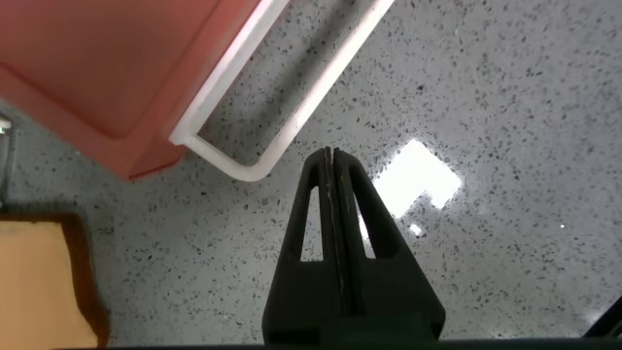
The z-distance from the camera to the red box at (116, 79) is 14.2 cm.
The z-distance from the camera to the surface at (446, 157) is 23.0 cm.
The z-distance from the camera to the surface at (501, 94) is 22.5 cm.
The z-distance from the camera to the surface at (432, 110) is 22.4 cm.
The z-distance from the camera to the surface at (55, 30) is 14.1 cm.
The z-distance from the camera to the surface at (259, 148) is 22.1 cm.
